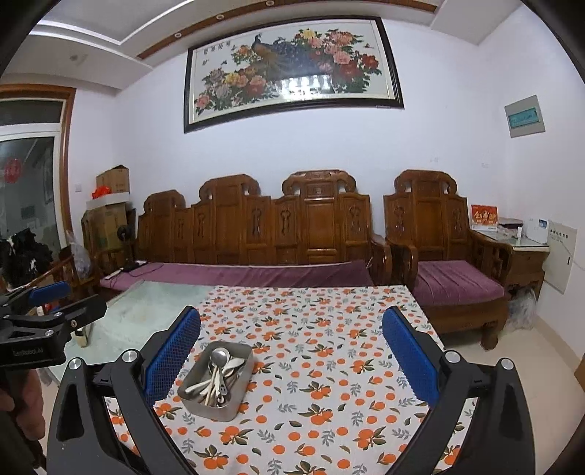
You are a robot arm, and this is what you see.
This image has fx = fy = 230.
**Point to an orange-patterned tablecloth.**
(329, 365)

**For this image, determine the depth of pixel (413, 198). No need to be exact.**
5 ft

